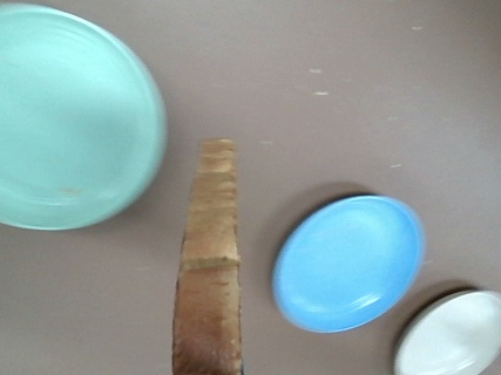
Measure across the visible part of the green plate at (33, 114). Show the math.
True span ~ 19.6 cm
Edges: (7, 222), (60, 12)
Apparent span = sqrt((60 - 7)**2 + (222 - 12)**2) = 217 px
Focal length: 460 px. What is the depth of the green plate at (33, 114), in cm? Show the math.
Distance = focal length * true span / apparent span = 460 * 19.6 / 217 = 41.5 cm
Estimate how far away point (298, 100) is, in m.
0.477
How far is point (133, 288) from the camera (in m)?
0.523
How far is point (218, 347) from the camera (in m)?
0.114
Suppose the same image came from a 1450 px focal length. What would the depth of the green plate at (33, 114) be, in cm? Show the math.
Distance = focal length * true span / apparent span = 1450 * 19.6 / 217 = 131.0 cm
